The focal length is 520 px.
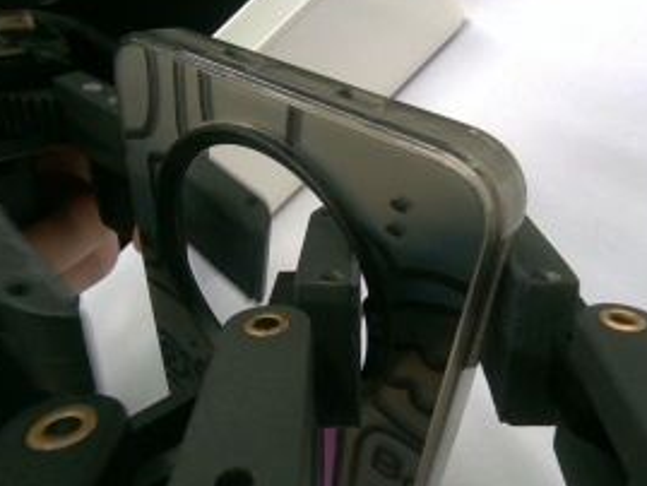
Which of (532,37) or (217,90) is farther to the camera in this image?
(532,37)

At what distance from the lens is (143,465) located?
0.224 feet

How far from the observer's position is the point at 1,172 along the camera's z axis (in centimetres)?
17.7

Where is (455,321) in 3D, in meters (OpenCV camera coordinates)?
(0.021, 0.012, 0.082)

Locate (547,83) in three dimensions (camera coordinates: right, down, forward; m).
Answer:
(0.131, -0.093, 0.294)

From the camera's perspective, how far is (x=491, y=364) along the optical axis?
86 mm

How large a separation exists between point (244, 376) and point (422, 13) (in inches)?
13.89

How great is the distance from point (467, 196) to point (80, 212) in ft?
0.51

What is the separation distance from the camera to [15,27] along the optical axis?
0.16 metres

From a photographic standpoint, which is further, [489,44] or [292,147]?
[489,44]

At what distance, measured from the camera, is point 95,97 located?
0.497 feet

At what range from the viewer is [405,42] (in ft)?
1.19

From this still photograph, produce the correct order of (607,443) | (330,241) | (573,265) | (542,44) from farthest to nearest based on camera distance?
(542,44) > (573,265) > (330,241) > (607,443)

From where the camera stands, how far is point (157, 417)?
72mm

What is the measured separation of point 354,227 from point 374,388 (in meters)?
0.03

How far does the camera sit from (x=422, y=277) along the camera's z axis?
8.3 cm

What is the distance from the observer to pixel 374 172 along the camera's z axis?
8.2 centimetres

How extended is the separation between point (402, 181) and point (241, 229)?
0.06m

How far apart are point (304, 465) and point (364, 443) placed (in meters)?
0.05

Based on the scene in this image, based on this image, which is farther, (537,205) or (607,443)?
(537,205)

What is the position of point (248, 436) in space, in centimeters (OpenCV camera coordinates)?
(-0.8, 2.0, 5.5)

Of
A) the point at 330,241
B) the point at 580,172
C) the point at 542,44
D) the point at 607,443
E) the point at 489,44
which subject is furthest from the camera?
the point at 489,44
